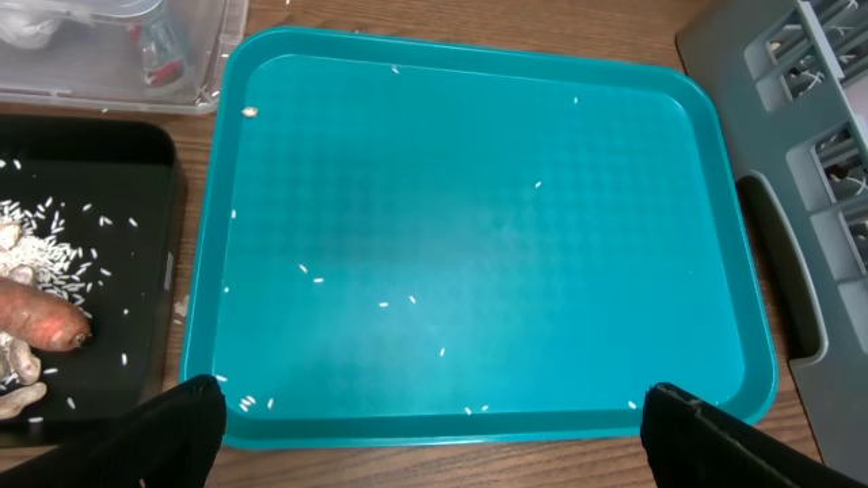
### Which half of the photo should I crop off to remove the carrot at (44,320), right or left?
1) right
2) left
2)

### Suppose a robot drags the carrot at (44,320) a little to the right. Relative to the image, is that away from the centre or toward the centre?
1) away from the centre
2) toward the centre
2)

